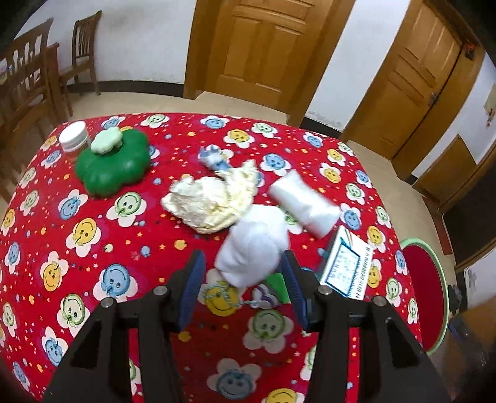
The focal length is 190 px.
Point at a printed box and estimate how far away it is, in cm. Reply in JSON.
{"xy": [347, 267], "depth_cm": 14.5}
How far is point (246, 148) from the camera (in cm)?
23.2
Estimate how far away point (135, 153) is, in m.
0.165
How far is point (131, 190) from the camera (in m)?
0.164
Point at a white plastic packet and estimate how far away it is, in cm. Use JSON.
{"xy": [302, 201], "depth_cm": 17.2}
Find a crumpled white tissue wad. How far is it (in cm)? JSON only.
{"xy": [257, 245], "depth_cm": 12.3}
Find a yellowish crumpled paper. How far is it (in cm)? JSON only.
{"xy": [210, 201], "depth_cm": 13.3}
